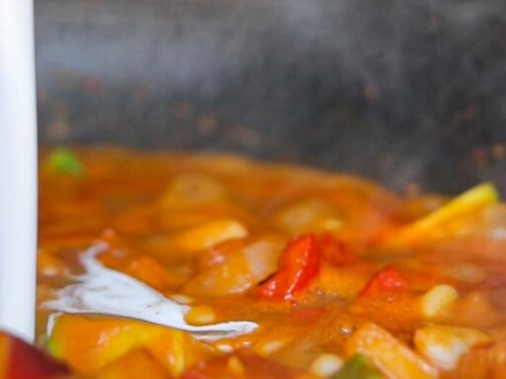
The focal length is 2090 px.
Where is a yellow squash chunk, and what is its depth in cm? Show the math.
Location: (119, 341)
Edge pixels: (49, 337), (202, 349)
Size in pixels = sqrt((202 - 49)^2 + (349 - 337)^2) = 153 px
True size: about 3.2 cm
Distance from the camera = focal length * true size / size in pixels = 2090 * 3.2 / 153 = 43.7 cm
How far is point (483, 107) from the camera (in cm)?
57.4
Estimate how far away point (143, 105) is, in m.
0.640
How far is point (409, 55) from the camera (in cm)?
59.9
